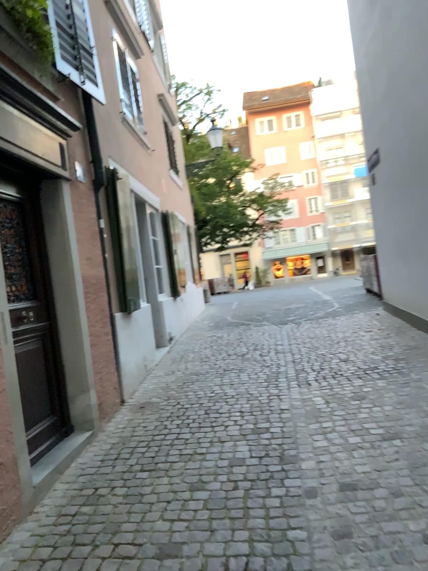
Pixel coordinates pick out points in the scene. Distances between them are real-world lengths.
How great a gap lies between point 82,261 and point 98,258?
1.12 ft

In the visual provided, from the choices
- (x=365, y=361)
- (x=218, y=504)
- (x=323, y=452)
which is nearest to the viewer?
(x=218, y=504)

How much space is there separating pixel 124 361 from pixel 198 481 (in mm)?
2215

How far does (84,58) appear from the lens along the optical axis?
15.0 ft

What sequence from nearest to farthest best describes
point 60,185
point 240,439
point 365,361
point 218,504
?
point 218,504 → point 240,439 → point 60,185 → point 365,361

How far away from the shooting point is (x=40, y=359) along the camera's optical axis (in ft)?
11.4

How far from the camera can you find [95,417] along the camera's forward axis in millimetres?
3975

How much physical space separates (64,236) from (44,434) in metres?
1.52

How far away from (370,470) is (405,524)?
1.76ft

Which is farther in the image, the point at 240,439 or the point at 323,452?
the point at 240,439

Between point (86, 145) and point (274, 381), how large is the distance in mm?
2864

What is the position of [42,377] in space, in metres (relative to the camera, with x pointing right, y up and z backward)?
(-1.23, -0.71, -3.48)

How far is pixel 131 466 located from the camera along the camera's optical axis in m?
3.17

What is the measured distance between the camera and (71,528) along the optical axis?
2494 millimetres

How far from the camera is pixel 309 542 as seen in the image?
7.11ft

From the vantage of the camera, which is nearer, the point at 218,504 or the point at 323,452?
the point at 218,504

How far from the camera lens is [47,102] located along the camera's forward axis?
3391 mm

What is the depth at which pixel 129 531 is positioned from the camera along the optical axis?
242 cm

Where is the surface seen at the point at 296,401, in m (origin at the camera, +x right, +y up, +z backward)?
(0.70, -1.03, -4.04)

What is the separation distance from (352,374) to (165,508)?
8.20 feet

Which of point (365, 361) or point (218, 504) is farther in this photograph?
point (365, 361)

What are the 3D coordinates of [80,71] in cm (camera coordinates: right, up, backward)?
(-121, 190, -439)

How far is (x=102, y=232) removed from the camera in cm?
459
